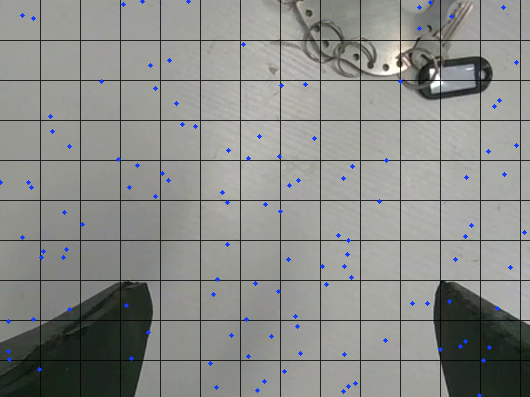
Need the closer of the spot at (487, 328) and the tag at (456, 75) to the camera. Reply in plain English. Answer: Closer: the spot at (487, 328)
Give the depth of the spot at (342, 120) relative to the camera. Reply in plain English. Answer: Its depth is about 32.0 cm.
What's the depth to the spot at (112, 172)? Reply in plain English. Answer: The spot at (112, 172) sits about 30.6 cm away.
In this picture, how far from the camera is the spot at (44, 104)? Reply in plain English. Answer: It's about 30.1 cm away.
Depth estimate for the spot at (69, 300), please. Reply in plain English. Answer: Estimated at 30.5 cm.
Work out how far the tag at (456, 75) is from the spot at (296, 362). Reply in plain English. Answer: It comes to 19.8 cm.
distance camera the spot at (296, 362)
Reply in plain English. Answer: I'd estimate 32.1 cm.
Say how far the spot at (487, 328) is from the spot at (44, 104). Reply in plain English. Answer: 26.6 cm or so.
